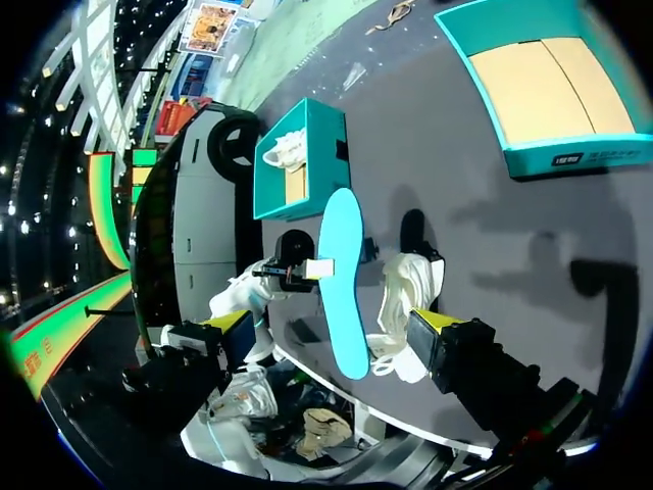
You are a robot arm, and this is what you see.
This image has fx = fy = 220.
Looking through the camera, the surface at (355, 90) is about 55cm away.
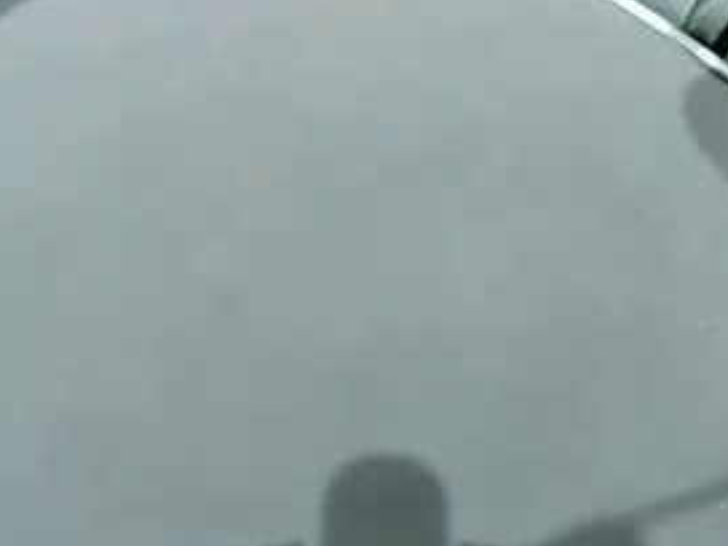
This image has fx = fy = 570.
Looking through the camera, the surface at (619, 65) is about 47cm away.
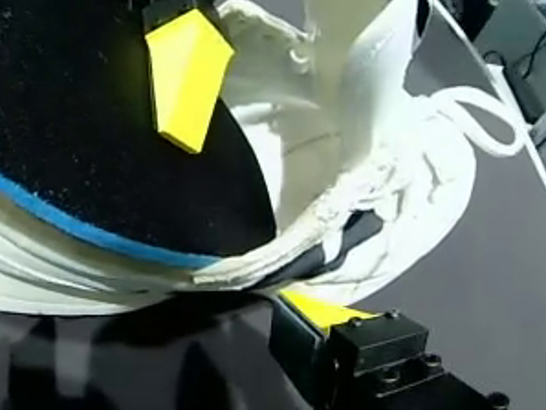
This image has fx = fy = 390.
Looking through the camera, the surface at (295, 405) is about 18cm away.
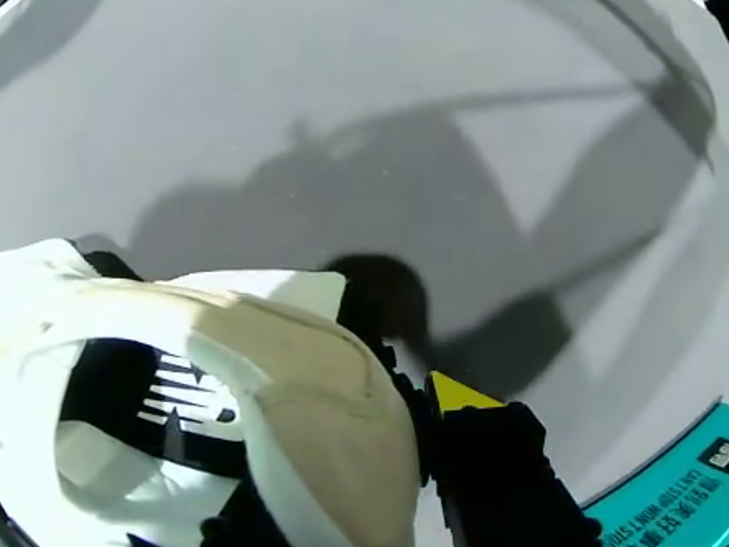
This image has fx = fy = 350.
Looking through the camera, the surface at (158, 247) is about 18cm away.
